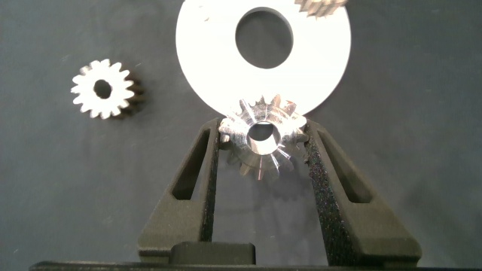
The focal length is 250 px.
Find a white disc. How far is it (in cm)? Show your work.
Pixel: (224, 79)
Endpoints: (178, 57), (348, 57)
Span in the image = 348 - 178 = 170 px
Actual span ≈ 13.7 cm
Depth = focal length * actual span / span in the image = 250 * 13.7 / 170 = 20.1 cm
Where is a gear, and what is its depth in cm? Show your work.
Pixel: (106, 91)
Endpoints: (80, 108), (125, 70)
Span in the image = sqrt((125 - 80)^2 + (108 - 70)^2) = 59 px
Actual span ≈ 4.3 cm
Depth = focal length * actual span / span in the image = 250 * 4.3 / 59 = 18.2 cm
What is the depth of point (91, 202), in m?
0.20
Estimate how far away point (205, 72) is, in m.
0.19
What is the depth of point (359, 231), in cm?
6.8
